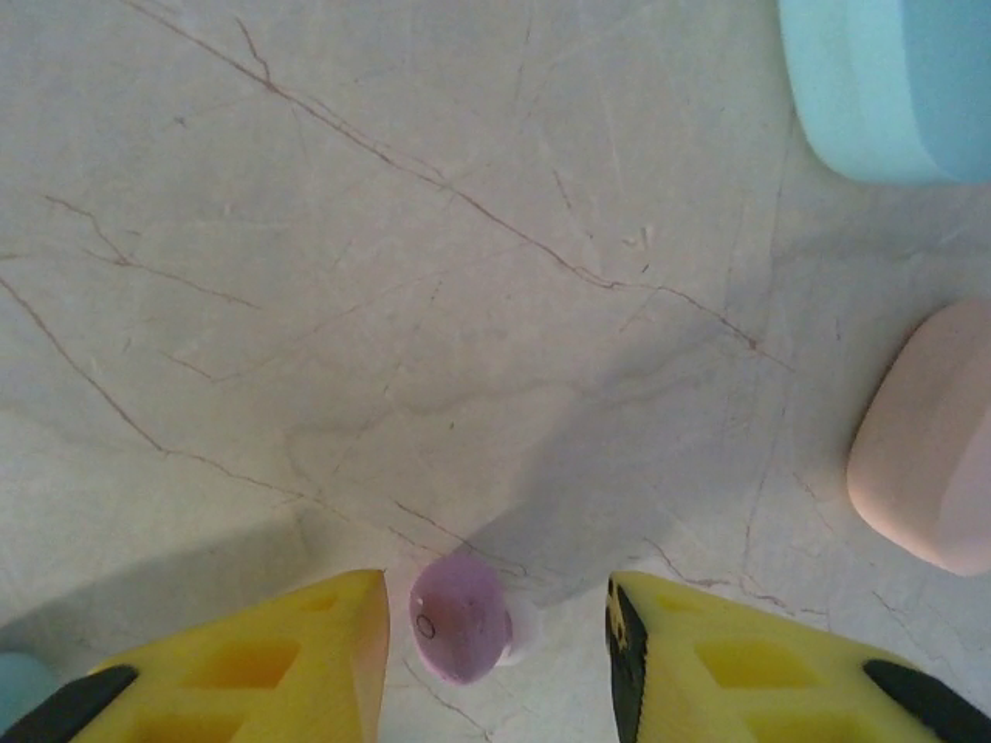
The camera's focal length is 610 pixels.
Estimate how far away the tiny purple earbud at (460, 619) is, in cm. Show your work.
Actual size ~ 1.9 cm
Opposite edges: (441, 559), (479, 678)
Size in pixels = sqrt((479 - 441)**2 + (678 - 559)**2) = 125 px
Depth = focal length * actual size / size in pixels = 610 * 1.9 / 125 = 9.3 cm
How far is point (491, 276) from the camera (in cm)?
9.6
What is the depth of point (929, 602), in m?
0.17
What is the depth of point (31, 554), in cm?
8.2
